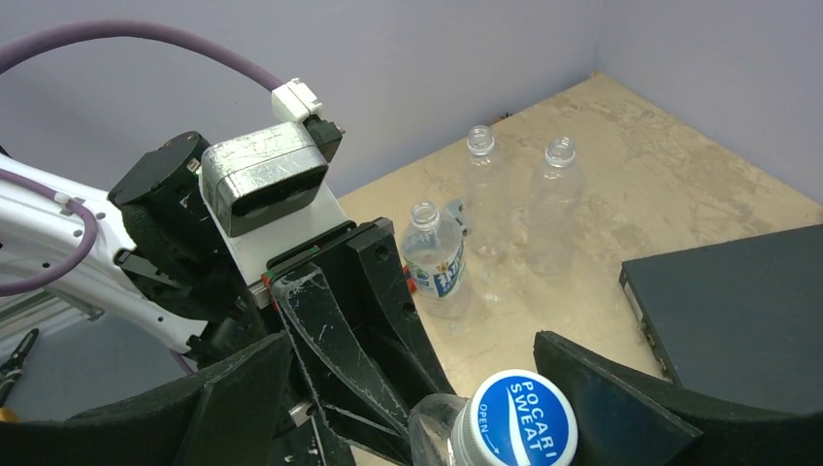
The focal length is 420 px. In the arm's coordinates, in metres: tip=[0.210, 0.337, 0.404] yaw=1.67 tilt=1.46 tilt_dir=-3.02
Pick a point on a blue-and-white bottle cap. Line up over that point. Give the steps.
Blue-and-white bottle cap: pixel (515, 424)
Spot straight below the gripper: (437, 396)
Gap right in the picture ≈ 0.031 m
Gap up in the picture ≈ -0.034 m
Picture right, in the arm's axes = (cos(yaw), sin(yaw)) = (cos(1.67), sin(1.67)) = (-0.099, 0.995)
Picture up, in the arm's axes = (-sin(yaw), cos(yaw)) = (-0.995, -0.099)
Move = gap right × picture right + gap up × picture up = 0.031 × (-0.099, 0.995) + (-0.034) × (-0.995, -0.099) = (0.031, 0.034) m
Target = tip + move = (0.210, 0.337) + (0.031, 0.034) = (0.241, 0.371) m
Distance to move = √(0.031² + 0.034²) = 0.046 m
Lined up before moving (within 0.02 m)? 0.046 ≥ 0.02, so no
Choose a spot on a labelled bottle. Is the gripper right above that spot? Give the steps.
Labelled bottle: pixel (558, 180)
Spot straight below the gripper: (437, 396)
Gap right in the picture ≈ 0.124 m
Gap up in the picture ≈ 0.288 m
Picture right, in the arm's axes = (cos(yaw), sin(yaw)) = (cos(1.67), sin(1.67)) = (-0.099, 0.995)
Picture up, in the arm's axes = (-sin(yaw), cos(yaw)) = (-0.995, -0.099)
Move = gap right × picture right + gap up × picture up = 0.124 × (-0.099, 0.995) + 0.288 × (-0.995, -0.099) = (-0.299, 0.095) m
Target = tip + move = (0.210, 0.337) + (-0.299, 0.095) = (-0.089, 0.432) m
Distance to move = √((-0.299)² + 0.095²) = 0.314 m
Lined up (within 0.02 m)? 0.314 ≥ 0.02, so no
